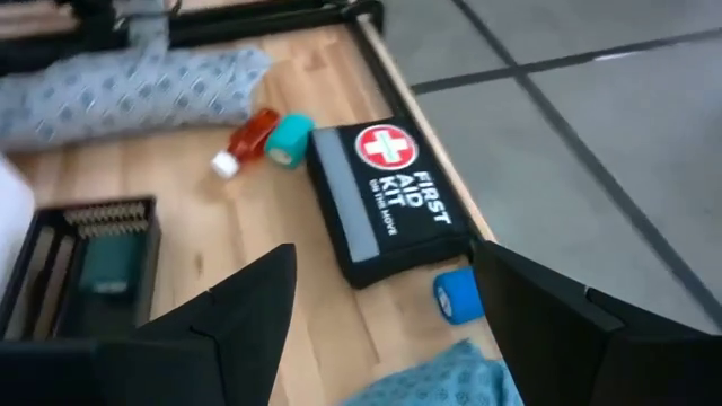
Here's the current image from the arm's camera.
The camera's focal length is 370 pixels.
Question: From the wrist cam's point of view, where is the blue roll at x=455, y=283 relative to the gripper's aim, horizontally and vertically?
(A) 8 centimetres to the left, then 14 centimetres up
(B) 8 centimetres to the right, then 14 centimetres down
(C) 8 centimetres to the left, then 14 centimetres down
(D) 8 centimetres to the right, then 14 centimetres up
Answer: (B) 8 centimetres to the right, then 14 centimetres down

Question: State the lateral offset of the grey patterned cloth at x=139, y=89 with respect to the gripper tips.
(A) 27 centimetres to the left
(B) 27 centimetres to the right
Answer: (A) 27 centimetres to the left

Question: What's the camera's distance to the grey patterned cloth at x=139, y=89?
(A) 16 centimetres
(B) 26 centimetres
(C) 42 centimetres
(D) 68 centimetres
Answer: (C) 42 centimetres

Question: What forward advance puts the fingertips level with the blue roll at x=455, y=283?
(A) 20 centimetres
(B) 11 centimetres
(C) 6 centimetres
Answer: (A) 20 centimetres

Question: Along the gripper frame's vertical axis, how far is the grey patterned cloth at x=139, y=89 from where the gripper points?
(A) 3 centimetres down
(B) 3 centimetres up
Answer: (B) 3 centimetres up

